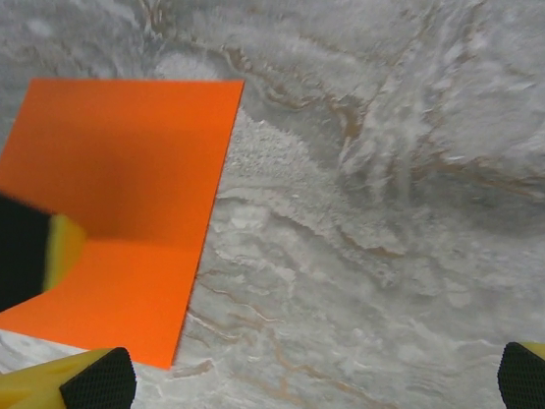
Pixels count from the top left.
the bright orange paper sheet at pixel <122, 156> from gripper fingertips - 23.5 cm
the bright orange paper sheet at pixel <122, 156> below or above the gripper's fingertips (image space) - above
